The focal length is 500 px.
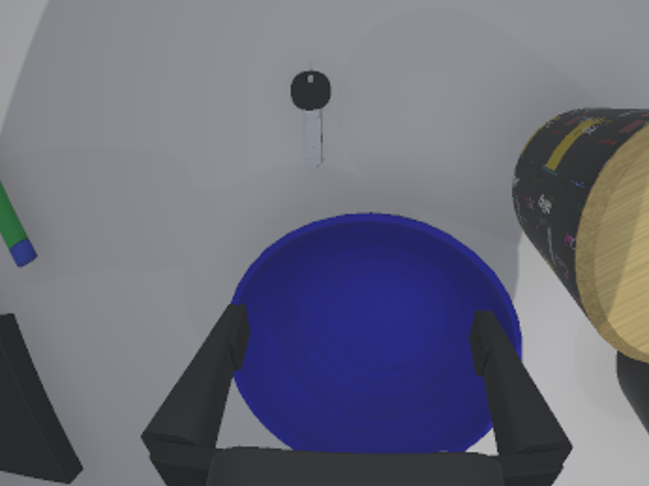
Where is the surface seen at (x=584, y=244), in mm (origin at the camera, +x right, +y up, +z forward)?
(66, -2, 114)

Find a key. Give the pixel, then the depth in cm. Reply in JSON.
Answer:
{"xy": [312, 107], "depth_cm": 22.2}

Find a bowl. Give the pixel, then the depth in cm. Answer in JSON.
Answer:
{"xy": [368, 336], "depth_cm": 24.6}

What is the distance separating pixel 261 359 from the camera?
0.234 metres

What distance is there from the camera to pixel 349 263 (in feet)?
0.777

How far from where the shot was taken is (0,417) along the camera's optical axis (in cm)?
30.9

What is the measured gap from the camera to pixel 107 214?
265 mm

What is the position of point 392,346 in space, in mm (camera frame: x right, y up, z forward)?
(34, -52, 245)

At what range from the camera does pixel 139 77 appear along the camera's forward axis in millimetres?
240

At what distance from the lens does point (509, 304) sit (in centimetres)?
18.4

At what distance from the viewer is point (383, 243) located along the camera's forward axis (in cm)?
22.4

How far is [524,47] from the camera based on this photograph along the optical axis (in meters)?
0.199
